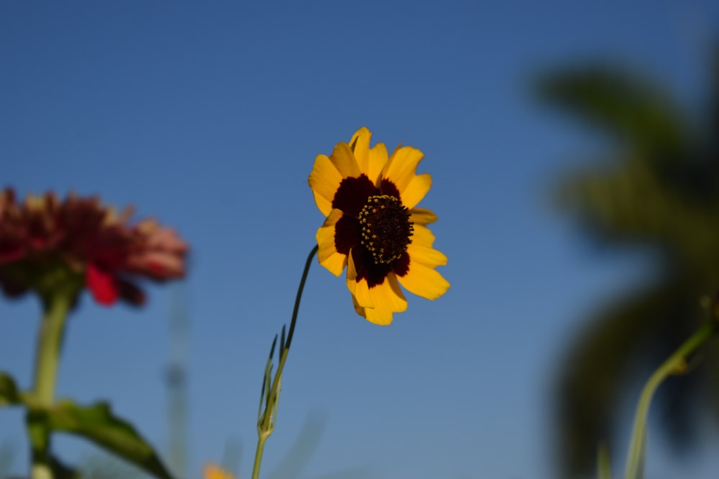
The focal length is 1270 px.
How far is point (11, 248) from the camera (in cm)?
21.8
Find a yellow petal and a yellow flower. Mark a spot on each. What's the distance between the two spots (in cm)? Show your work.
Yellow petal: at (328, 245), depth ≈ 18.9 cm
Yellow flower: at (377, 225), depth ≈ 20.2 cm
Gap in the image plane ≈ 0.8 cm
Depth gap = 20.2 − 18.9 = 1.3 cm
Distance = √(gap in the image plane² + depth gap²) = √(0.8² + 1.3²) = 1.5 cm
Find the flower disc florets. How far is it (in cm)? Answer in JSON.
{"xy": [385, 228], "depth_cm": 20.3}
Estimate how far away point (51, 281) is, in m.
0.219
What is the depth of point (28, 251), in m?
0.216
